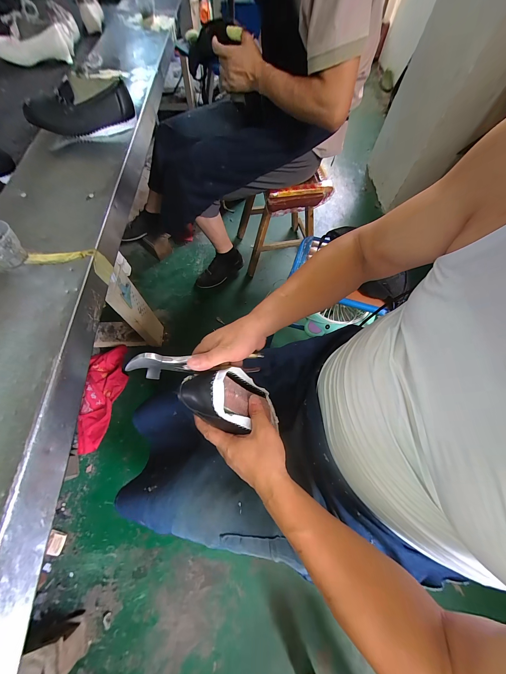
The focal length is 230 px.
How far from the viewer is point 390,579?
0.243 metres

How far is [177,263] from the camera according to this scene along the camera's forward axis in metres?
1.265

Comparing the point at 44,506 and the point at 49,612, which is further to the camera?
the point at 49,612

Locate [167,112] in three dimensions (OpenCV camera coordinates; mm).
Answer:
(-659, -1737, 1812)

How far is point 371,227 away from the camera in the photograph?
352 mm

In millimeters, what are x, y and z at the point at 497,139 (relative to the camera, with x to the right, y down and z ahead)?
(211, -171, 202)

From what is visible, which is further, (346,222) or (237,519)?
(346,222)

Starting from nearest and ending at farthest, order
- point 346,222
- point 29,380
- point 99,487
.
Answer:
point 29,380, point 99,487, point 346,222

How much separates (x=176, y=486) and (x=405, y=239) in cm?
53.7

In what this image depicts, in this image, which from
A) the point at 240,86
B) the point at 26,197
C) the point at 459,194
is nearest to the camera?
the point at 459,194

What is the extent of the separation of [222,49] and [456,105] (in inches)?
44.37

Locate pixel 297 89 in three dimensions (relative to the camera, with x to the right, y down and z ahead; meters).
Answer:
(0.106, -0.588, 0.557)

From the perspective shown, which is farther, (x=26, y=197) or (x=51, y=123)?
(x=51, y=123)

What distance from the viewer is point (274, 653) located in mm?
686

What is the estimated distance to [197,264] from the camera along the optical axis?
1261 millimetres

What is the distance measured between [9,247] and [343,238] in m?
0.539

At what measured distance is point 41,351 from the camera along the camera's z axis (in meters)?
0.333

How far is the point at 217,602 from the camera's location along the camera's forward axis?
0.726 m

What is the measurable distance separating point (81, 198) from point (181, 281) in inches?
30.53

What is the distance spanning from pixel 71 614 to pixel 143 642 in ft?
0.787

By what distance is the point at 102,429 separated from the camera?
0.923m

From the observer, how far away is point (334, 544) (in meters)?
0.259

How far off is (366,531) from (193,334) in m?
0.967
